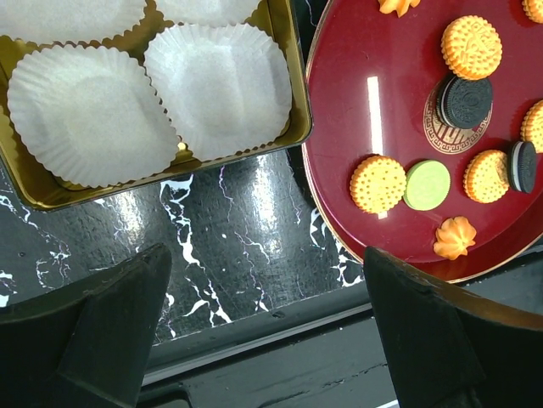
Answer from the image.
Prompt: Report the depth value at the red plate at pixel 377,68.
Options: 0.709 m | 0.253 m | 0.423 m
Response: 0.253 m

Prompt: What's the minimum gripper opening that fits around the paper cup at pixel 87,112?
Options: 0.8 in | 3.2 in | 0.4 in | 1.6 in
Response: 3.2 in

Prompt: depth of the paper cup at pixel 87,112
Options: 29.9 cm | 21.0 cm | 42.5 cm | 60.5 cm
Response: 21.0 cm

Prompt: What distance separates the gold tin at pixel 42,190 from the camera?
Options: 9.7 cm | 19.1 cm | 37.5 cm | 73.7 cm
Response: 19.1 cm

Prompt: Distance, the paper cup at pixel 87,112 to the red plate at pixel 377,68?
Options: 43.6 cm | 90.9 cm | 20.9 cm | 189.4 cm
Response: 20.9 cm

